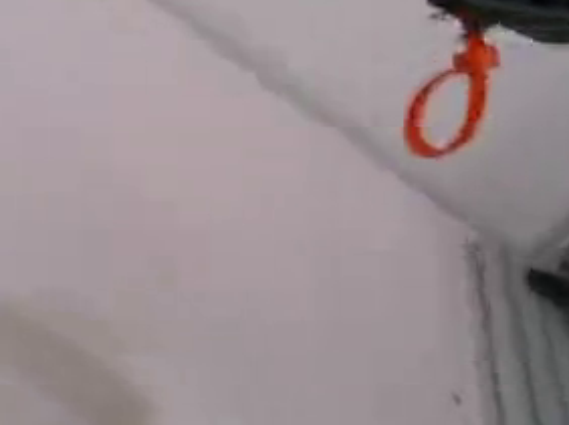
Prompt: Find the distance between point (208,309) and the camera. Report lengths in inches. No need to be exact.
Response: 22 inches

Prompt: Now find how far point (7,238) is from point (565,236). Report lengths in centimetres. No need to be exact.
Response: 68 centimetres

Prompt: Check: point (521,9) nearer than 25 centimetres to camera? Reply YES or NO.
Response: YES

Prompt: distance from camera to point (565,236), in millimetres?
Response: 955 millimetres

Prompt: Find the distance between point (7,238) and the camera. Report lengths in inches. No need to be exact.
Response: 19 inches

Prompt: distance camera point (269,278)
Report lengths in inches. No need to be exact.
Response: 25 inches

